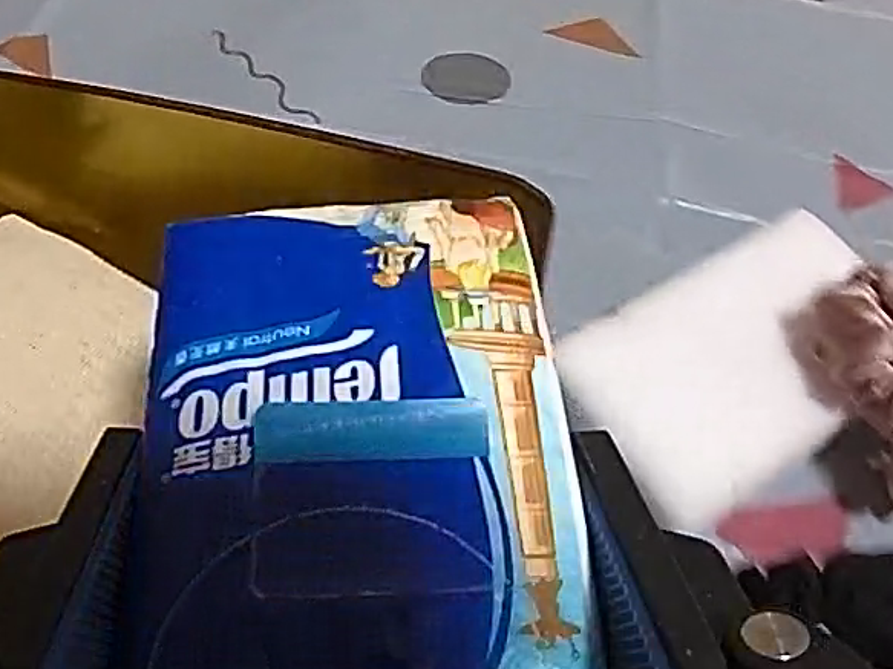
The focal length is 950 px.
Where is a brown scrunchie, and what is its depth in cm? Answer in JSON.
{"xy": [883, 332], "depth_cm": 19.2}
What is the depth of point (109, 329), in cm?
21.9
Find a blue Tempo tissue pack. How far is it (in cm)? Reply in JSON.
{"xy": [356, 574], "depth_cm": 9.4}
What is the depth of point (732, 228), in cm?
27.1
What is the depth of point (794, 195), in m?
0.282
